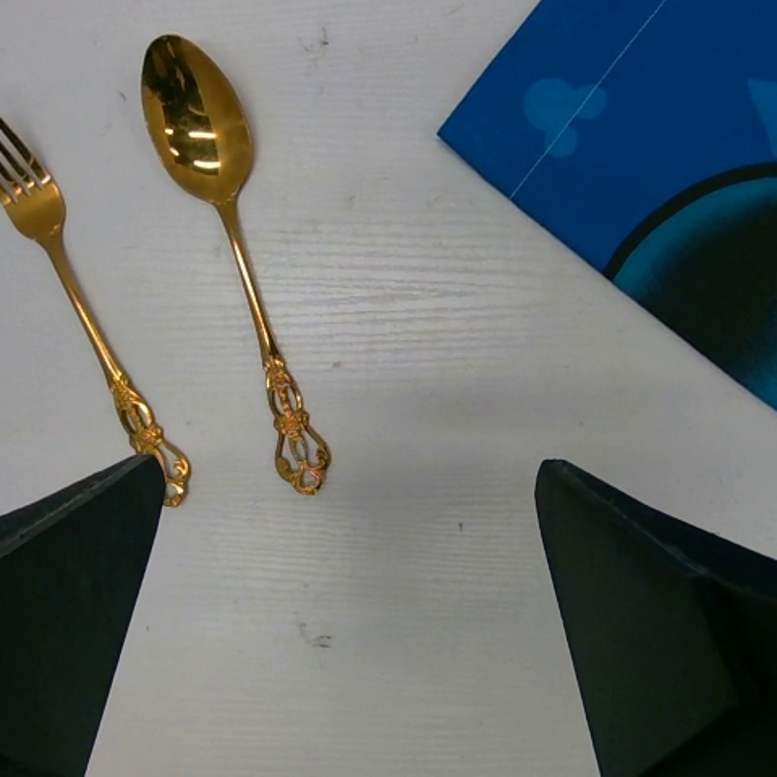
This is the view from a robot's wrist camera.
**Must the jaws be moved left so they line up with the gold metal fork at (60, 263)?
A. Yes
B. No**
A

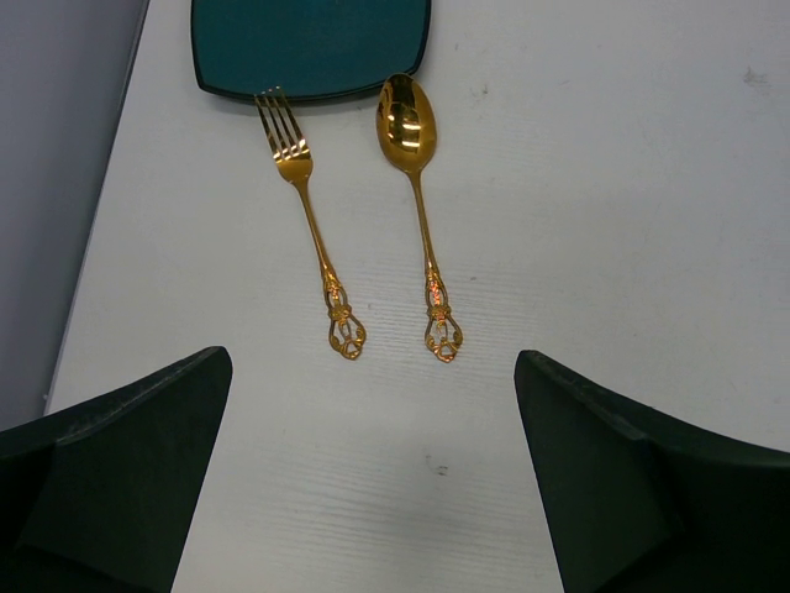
**Must the jaws be moved left so they line up with the plate at (309, 50)?
A. No
B. Yes**
B

